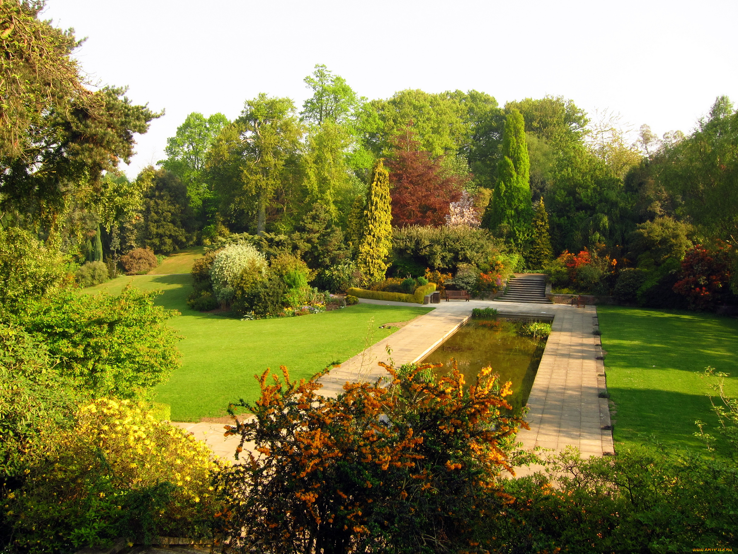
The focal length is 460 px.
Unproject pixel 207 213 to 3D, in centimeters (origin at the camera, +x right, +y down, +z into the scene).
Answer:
(-1492, -586, 4231)

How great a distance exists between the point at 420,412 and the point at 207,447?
3625 millimetres

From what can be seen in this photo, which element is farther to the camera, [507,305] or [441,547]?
[507,305]

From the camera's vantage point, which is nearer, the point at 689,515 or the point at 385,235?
the point at 689,515

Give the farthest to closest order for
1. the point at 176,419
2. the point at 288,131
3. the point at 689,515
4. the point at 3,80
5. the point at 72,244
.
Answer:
1. the point at 288,131
2. the point at 72,244
3. the point at 176,419
4. the point at 3,80
5. the point at 689,515

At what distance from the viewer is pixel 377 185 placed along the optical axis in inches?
974

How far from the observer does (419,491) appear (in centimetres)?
305

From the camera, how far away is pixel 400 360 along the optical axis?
11.6 meters

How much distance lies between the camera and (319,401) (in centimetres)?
364

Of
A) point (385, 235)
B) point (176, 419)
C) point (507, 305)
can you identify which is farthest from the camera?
point (385, 235)

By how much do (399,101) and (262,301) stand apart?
2923cm

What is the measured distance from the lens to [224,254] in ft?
73.2

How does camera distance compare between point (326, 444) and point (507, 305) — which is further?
point (507, 305)

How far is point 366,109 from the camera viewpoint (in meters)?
40.0

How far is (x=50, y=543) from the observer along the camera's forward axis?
4102 millimetres

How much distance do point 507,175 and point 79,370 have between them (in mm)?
26209

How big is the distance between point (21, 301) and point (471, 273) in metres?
18.6

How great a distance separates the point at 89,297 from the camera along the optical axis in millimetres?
8008

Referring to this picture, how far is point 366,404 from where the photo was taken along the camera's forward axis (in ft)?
11.8

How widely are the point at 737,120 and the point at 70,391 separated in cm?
1679

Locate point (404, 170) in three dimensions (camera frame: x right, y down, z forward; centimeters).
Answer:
(220, -665, 2864)

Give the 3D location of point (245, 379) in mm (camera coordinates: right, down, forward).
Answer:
(-2741, 2274, 10195)

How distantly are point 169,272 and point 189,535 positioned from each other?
32.4 m
